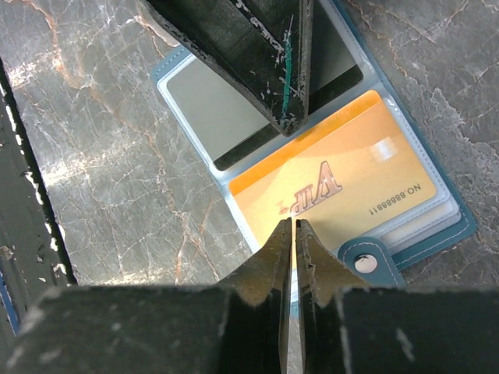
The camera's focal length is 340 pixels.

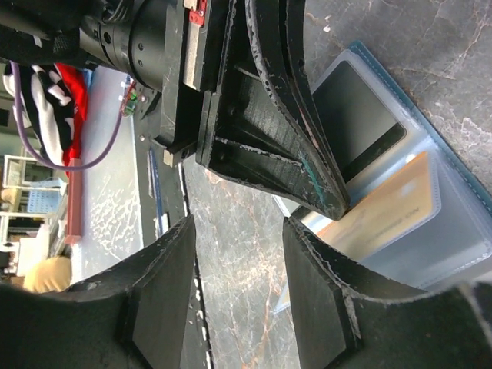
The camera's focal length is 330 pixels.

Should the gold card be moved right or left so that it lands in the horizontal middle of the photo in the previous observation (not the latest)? left
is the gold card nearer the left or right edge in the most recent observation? right
